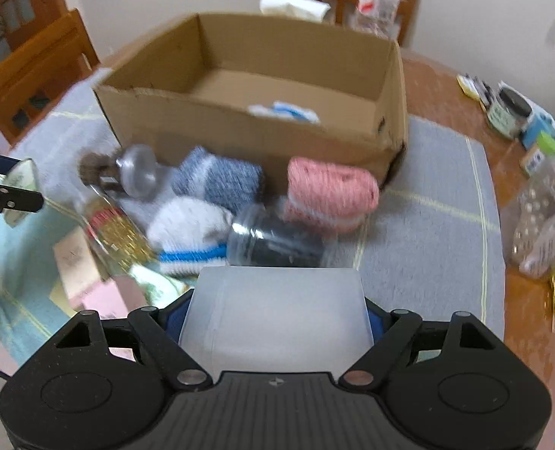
Measured from the camera, the surface at 497,258 is 24.6 cm away.
Between the translucent plastic container near 276,317 and the cardboard box near 248,133, the one closer to the camera is the translucent plastic container.
Checking the surface at 124,268 against the surface at 408,372, the one with less depth is the surface at 408,372.
In this image, the depth of the surface at 358,363 is roughly 6.1 cm.
Comparing how far the surface at 354,259 and the surface at 297,201 are from the camera, the farther is the surface at 354,259.
Looking through the camera, the surface at 421,236 is about 26.0 cm away.
The distance separating the translucent plastic container near 276,317 and the surface at 297,201 is roughly 12.2 cm.
The surface at 124,268 lies at a distance from the surface at 358,363 of about 21.3 cm.
